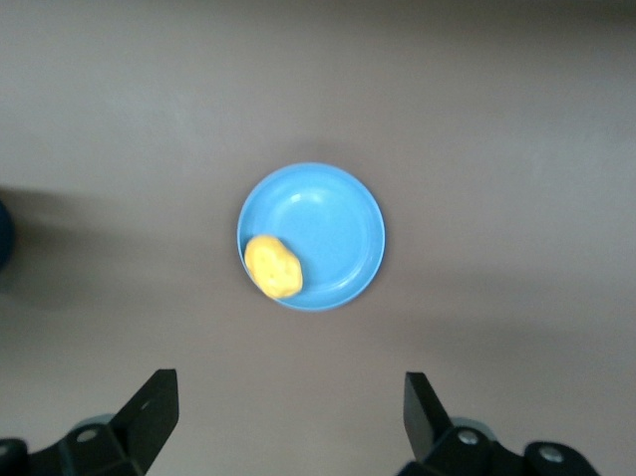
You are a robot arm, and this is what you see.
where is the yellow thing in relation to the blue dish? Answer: the yellow thing is on the blue dish, toward its lower left side.
Is the plate at (334, 213) in excess of 100 centimetres from the lens? Answer: Nope
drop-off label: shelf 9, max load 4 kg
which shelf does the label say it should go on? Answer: shelf 9
What is the distance between the camera and the spot at (564, 322)? (Unit: cm) Round it. Don't use digits. Answer: Fifty-four centimetres
What's the 3D distance the plate at (334, 213) to the spot at (564, 322)? (Unit: cm) Round it. Don't use digits. Answer: Thirty-six centimetres
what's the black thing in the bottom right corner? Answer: part of the robot's gripper
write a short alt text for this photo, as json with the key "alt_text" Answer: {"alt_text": "a top-down view of a round blue dish with a lumpy yellow item, and two black gripper parts at the bottom"}
